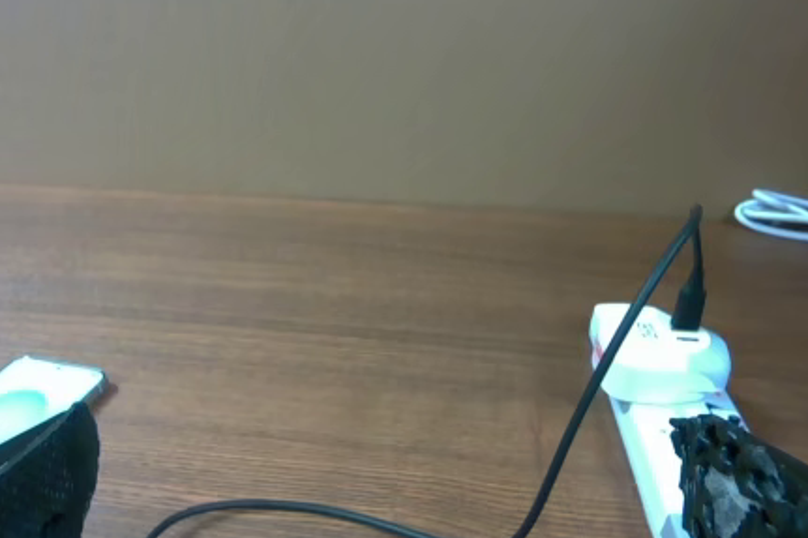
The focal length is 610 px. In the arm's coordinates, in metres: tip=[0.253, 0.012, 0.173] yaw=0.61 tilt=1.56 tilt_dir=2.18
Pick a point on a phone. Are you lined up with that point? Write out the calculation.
Phone: at (32, 390)
Going straight down, the gripper lands: below the image
Offset right in the image ≈ -0.210 m
Offset up in the image ≈ 0.210 m
Image right, in the arm's axes = (cos(yaw), sin(yaw)) = (cos(0.61), sin(0.61)) = (0.820, 0.573)
Image up, in the arm's axes = (-sin(yaw), cos(yaw)) = (-0.573, 0.820)
Move = offset right * image right + offset up * image up = -0.210 * (0.820, 0.573) + 0.210 * (-0.573, 0.820) = (-0.293, 0.052) m
Goal = tip + move = (0.253, 0.012) + (-0.293, 0.052) = (-0.040, 0.064) m
Length of the move = sqrt((-0.293)^2 + 0.052^2) = 0.298 m
Lined up (within 0.02 m)? 0.298 >= 0.02, so no
